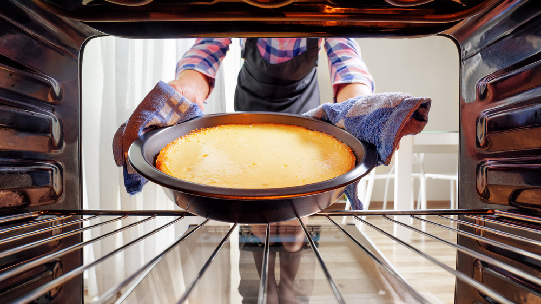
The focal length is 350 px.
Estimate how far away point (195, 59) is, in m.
0.76
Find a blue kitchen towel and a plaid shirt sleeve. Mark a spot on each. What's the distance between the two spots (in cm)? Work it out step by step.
Blue kitchen towel: at (376, 124), depth ~ 44.7 cm
Plaid shirt sleeve: at (347, 64), depth ~ 74.3 cm
Difference across the image ~ 15.4 cm
Depth difference = 74.3 - 44.7 = 29.6 cm
Total distance = sqrt(difference across the image**2 + depth difference**2) = sqrt(15.4**2 + 29.6**2) = 33.4 cm
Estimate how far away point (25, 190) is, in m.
0.43
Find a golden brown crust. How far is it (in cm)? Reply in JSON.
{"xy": [255, 156], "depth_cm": 46.3}
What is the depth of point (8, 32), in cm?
38.7
